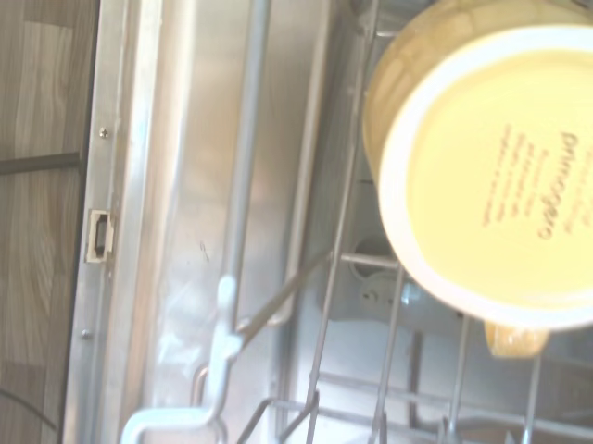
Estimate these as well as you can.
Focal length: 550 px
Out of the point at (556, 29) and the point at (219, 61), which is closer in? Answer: point at (556, 29)
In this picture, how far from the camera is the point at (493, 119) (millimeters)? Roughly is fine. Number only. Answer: 141
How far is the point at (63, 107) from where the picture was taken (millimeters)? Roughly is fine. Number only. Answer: 674
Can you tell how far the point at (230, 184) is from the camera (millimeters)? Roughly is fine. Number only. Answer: 320
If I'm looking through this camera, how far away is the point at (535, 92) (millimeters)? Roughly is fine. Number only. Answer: 137
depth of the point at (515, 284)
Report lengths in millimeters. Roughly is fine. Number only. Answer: 154
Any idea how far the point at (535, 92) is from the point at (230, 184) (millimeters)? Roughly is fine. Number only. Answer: 208
